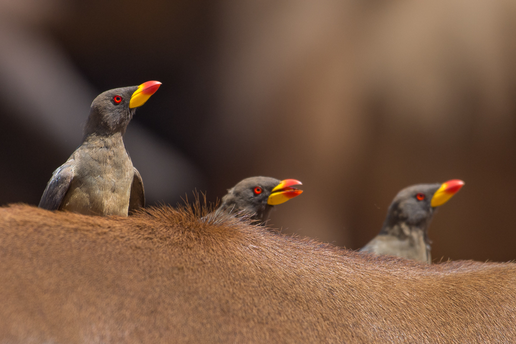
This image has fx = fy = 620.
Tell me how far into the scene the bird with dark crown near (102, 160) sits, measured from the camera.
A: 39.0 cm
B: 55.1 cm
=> A
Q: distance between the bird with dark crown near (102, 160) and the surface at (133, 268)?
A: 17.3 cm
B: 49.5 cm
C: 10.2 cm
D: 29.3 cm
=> C
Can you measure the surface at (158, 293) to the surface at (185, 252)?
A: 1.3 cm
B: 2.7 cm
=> B
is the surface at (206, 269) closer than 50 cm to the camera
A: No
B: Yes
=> B
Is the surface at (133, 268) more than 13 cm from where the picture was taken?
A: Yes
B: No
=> A
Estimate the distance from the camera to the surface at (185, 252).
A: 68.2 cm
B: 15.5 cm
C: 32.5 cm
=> C
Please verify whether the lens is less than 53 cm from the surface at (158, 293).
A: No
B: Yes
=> B
